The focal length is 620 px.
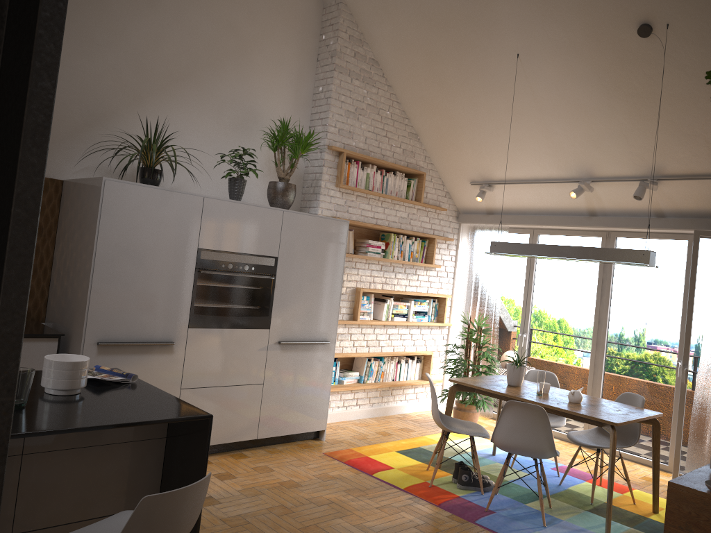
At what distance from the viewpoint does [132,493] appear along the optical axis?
8.84 feet

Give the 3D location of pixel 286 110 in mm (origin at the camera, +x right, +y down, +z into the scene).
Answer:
(-678, -1274, 6041)

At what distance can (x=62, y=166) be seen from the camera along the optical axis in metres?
4.65

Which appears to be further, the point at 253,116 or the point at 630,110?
the point at 253,116

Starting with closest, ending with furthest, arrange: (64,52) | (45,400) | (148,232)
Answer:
(45,400) → (148,232) → (64,52)

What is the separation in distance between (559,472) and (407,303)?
2.46 meters

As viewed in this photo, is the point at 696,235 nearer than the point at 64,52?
No

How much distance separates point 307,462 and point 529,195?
3.63 metres

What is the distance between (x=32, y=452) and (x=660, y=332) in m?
5.53

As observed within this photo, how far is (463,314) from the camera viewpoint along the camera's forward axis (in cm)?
731

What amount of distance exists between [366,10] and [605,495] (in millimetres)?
4811

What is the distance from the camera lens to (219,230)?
4702 mm

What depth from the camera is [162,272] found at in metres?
4.40

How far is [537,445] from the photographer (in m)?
4.12

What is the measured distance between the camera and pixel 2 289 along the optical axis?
10.7 inches

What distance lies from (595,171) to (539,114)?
79cm

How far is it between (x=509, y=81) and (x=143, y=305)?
148 inches

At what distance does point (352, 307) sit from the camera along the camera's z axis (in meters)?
6.38

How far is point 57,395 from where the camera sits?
2.60 metres

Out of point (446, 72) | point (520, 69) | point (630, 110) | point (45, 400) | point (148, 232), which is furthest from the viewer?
point (446, 72)

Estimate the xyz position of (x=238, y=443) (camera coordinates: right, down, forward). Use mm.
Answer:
(-951, 1654, 5000)

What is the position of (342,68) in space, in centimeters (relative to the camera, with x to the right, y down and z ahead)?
(-13, -172, 613)

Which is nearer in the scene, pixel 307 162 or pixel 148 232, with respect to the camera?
pixel 148 232
